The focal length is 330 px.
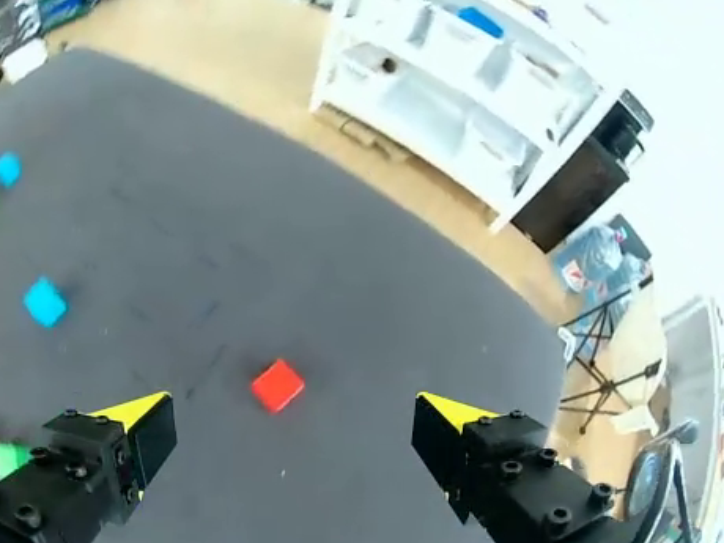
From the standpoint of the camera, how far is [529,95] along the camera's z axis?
1058 millimetres

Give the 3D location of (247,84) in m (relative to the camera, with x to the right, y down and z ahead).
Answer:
(-0.599, -1.072, 1.587)

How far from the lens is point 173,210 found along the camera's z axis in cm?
32.2

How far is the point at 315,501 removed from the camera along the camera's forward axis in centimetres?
23.3

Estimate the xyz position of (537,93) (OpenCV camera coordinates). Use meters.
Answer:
(0.714, -0.683, 1.034)

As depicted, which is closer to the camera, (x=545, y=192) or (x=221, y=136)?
(x=221, y=136)

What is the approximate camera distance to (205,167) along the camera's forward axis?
0.36 metres

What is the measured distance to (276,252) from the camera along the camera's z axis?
33.6 centimetres

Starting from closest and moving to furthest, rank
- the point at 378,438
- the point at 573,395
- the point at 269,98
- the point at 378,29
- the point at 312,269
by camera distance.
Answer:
the point at 378,438 < the point at 312,269 < the point at 378,29 < the point at 573,395 < the point at 269,98

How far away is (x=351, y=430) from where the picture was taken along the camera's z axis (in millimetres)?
274

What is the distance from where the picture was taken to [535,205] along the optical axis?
1496 mm

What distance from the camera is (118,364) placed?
23.1 cm

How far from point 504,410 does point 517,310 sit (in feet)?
0.43

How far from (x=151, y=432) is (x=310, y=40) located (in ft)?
8.84

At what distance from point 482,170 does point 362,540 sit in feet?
4.96

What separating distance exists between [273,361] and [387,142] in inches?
59.02

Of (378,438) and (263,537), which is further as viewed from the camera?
(378,438)

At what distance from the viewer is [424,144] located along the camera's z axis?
1.48m

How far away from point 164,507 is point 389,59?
1.52 meters

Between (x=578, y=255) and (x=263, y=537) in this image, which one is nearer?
(x=263, y=537)

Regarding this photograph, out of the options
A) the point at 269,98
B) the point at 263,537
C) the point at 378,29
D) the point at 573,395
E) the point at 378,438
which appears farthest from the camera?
the point at 269,98

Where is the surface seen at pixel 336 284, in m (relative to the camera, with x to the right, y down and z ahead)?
(-0.026, 0.013, 0.340)

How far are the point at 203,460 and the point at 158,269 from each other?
18.9 centimetres
